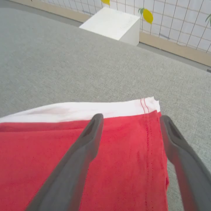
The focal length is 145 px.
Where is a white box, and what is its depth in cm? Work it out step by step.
Position in the image: (112, 23)
Endpoints: (91, 16), (139, 32)
Size in the image = √((139 - 91)² + (32 - 16)²) = 51 px
Real size ≈ 25.0 cm
Distance = focal length · real size / size in the image = 145 · 25.0 / 51 = 71.1 cm
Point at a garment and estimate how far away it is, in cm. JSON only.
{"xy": [12, 164], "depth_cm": 14.5}
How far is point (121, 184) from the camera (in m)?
0.138
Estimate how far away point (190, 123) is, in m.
0.182
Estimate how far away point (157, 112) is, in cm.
18.4
